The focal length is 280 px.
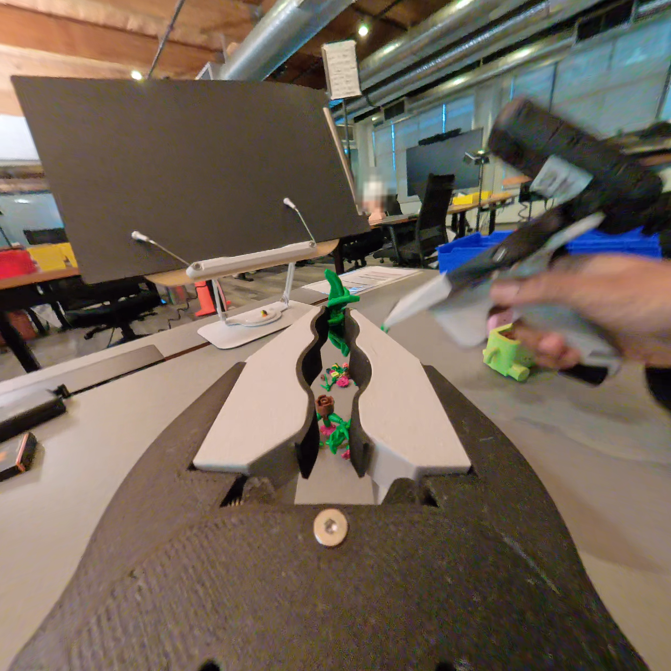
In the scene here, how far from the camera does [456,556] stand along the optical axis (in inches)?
1.84

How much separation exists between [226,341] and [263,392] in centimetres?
44.7

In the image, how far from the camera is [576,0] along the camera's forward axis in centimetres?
337.3

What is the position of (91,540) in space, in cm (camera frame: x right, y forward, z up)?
(-4.5, 5.2, -3.8)

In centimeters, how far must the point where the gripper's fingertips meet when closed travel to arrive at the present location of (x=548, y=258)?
16.3

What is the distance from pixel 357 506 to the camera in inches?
2.09

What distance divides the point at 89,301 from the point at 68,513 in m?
2.32

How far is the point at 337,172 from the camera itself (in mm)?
539

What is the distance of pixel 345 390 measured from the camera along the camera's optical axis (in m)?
0.33

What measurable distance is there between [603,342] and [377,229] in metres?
2.83

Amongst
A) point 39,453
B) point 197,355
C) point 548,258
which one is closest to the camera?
point 548,258

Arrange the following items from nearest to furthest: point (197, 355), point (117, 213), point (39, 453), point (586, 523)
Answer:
point (586, 523) → point (39, 453) → point (117, 213) → point (197, 355)

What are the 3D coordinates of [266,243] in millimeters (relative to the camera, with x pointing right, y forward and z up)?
(-116, 470, 153)

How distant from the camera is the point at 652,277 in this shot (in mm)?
168

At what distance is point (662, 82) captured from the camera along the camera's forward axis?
4.19 m

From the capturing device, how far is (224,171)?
0.45 meters

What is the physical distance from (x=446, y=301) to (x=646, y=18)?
716.4 cm

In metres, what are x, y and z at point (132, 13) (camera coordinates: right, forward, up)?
(-2.207, 3.067, 3.505)

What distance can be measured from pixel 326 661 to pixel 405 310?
0.686 ft

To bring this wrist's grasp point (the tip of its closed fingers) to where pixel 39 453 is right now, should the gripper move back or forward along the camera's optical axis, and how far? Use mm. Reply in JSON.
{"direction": "forward", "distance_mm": 139}

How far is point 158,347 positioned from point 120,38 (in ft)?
19.24

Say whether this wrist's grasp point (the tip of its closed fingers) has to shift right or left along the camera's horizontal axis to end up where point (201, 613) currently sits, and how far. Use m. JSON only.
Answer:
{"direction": "left", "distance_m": 0.019}

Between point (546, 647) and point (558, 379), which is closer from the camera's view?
point (546, 647)

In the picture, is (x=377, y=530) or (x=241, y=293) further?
(x=241, y=293)

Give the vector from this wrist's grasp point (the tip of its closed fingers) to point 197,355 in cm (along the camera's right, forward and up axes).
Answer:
(-23.1, 31.8, -4.7)

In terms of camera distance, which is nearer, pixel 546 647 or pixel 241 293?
pixel 546 647

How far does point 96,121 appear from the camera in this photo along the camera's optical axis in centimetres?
39.0
